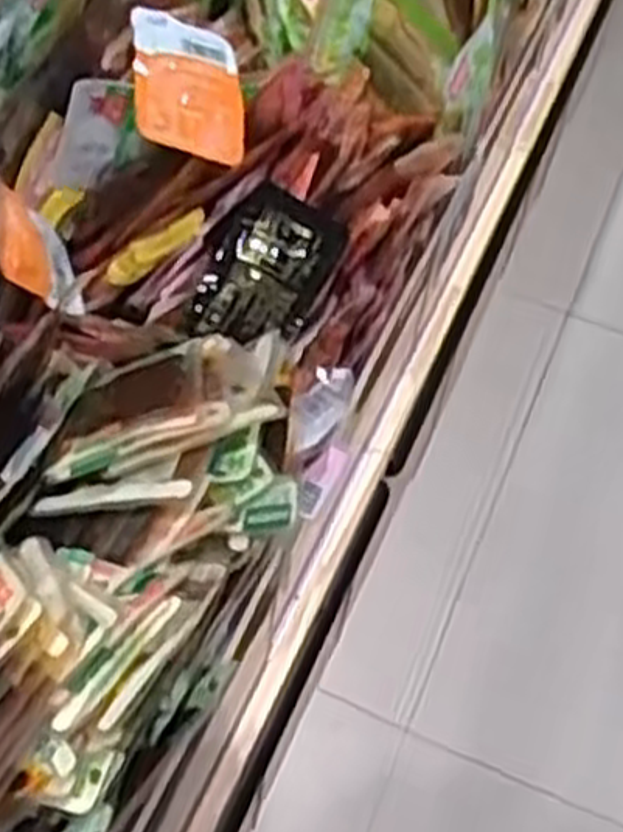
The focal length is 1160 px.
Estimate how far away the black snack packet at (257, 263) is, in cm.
74.3
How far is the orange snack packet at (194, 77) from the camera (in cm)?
72.6
